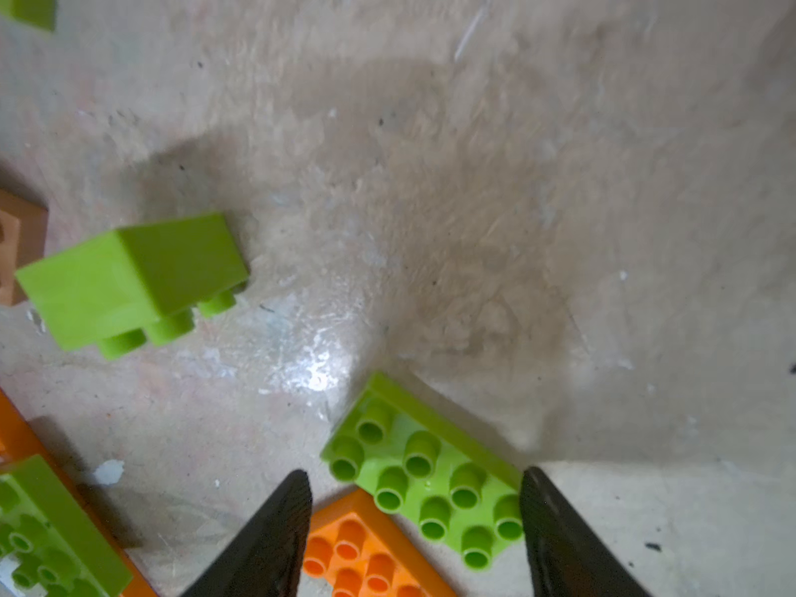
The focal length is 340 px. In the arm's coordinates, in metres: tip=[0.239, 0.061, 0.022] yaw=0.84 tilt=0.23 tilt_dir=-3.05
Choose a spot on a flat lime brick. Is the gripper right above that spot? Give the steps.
Flat lime brick: at (422, 475)
Going straight down, the gripper lands at: (415, 483)
Gap right in the picture ~ 0.002 m
Gap up in the picture ~ 0.004 m
Picture right, in the arm's axes = (cos(yaw), sin(yaw)) = (cos(0.84), sin(0.84)) = (0.667, 0.745)
Picture up, in the arm's axes = (-sin(yaw), cos(yaw)) = (-0.745, 0.667)
Move = gap right * picture right + gap up * picture up = 0.002 * (0.667, 0.745) + 0.004 * (-0.745, 0.667) = (-0.002, 0.004) m
Target = tip + move = (0.239, 0.061) + (-0.002, 0.004) = (0.237, 0.065) m
Distance to move = sqrt((-0.002)**2 + 0.004**2) = 0.004 m
Lined up (within 0.02 m)? 0.004 < 0.02, so yes
